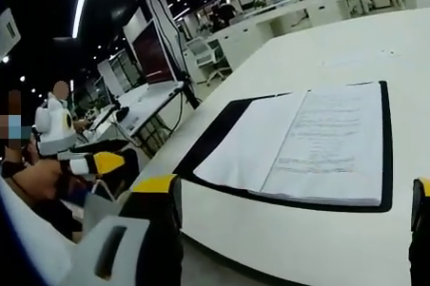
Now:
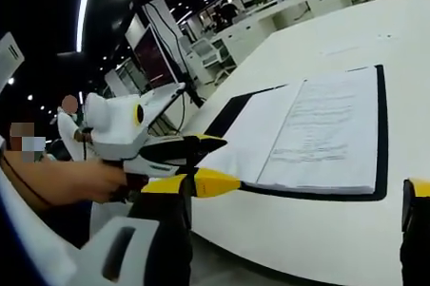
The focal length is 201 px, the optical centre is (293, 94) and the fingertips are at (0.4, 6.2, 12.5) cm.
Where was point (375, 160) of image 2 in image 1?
[381, 173]
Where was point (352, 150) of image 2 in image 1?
[359, 163]
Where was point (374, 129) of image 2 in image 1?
[379, 144]
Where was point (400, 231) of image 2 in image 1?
[410, 231]
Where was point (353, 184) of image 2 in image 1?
[360, 196]
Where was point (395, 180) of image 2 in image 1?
[399, 192]
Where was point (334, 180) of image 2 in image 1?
[341, 191]
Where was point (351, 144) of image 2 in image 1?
[358, 158]
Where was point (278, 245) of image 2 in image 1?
[284, 254]
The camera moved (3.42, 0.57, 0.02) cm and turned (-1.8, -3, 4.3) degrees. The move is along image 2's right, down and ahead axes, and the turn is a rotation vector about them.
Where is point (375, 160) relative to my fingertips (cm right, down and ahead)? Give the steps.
Match in image 1: (381, 173)
Lens distortion: too large to triangulate
Depth ≈ 24.3 cm
Right of the camera ≈ 11.0 cm
Down from the camera ≈ 8.7 cm
Offset = (right, down, depth) − fingertips = (11.0, 8.7, 24.3) − (0.4, 6.2, 12.5) = (10.6, 2.5, 11.8) cm
If I closed now, would that point be between the fingertips? no
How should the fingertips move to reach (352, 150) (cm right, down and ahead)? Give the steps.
Match in image 1: (359, 163)
Lens distortion: too large to triangulate
Depth ≈ 27.3 cm
Right of the camera ≈ 8.5 cm
Down from the camera ≈ 8.0 cm
Offset = (right, down, depth) − fingertips = (8.5, 8.0, 27.3) − (0.4, 6.2, 12.5) = (8.1, 1.8, 14.8) cm
If I closed now, would that point be between the fingertips? no
